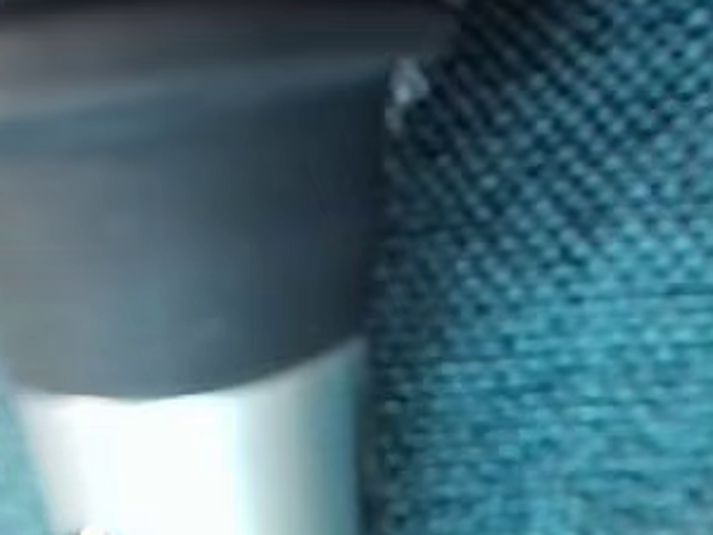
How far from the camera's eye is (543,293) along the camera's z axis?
7.4cm

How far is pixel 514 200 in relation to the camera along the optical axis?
0.250ft

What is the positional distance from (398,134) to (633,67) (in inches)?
1.00

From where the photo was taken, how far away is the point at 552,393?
7.2 cm

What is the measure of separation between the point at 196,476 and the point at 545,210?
4.2cm

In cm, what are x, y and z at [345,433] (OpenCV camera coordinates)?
(-0.1, 1.4, 6.3)

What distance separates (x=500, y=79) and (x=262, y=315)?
3.7cm

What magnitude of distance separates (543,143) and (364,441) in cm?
3.5

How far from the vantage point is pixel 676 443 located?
6.7 centimetres

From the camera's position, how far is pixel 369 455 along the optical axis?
0.228ft

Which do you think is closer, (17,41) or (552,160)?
(17,41)

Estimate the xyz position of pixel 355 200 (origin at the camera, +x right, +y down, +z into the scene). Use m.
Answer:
(0.000, -0.006, 0.059)

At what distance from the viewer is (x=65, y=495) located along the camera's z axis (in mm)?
69

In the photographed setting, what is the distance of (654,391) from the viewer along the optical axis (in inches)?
2.68

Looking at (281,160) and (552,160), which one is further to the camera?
(552,160)

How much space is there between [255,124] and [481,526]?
47 mm

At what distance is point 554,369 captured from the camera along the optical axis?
2.85 inches

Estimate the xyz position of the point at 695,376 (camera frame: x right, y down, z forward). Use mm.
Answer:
(33, 11, 66)

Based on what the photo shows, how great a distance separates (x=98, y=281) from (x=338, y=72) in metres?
0.027

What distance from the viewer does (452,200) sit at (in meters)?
0.079
